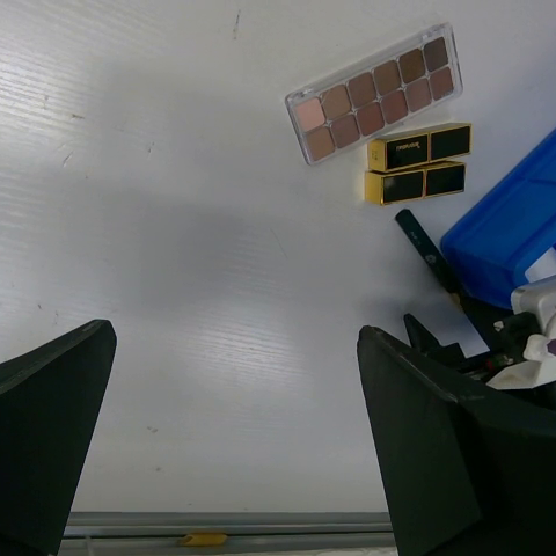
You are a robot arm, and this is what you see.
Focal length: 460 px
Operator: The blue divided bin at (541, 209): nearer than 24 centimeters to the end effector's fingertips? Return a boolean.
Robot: False
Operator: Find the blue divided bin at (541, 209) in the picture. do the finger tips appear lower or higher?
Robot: Lower
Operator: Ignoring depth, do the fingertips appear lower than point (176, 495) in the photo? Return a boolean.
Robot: False
